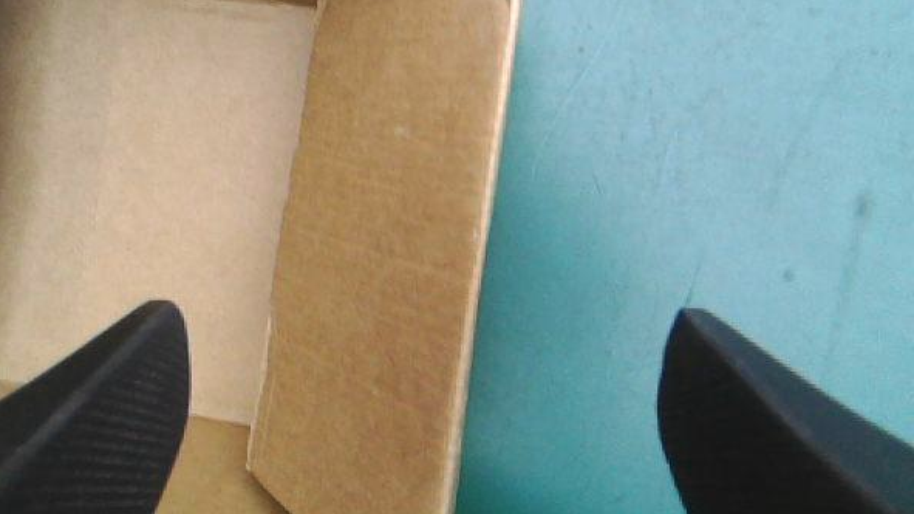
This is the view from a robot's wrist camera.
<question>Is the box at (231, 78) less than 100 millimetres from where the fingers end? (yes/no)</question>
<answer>No</answer>
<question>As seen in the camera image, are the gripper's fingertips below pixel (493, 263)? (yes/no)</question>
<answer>Yes</answer>
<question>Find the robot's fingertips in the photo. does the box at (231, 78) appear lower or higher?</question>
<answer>Higher</answer>
